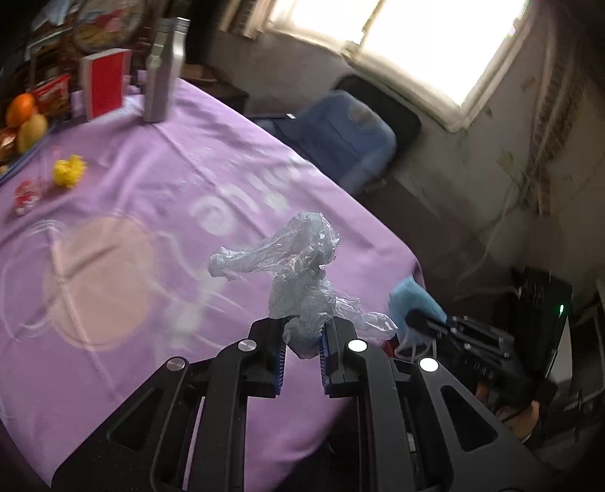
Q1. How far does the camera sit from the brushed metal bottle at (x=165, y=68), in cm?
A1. 26.6 cm

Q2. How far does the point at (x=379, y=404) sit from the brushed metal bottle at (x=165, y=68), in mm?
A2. 484 mm

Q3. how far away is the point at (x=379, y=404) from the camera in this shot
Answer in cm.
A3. 4.9 cm

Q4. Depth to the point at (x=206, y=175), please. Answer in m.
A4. 0.300 m

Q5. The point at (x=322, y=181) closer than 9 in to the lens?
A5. no

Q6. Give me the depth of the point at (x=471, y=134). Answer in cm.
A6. 69.2 cm

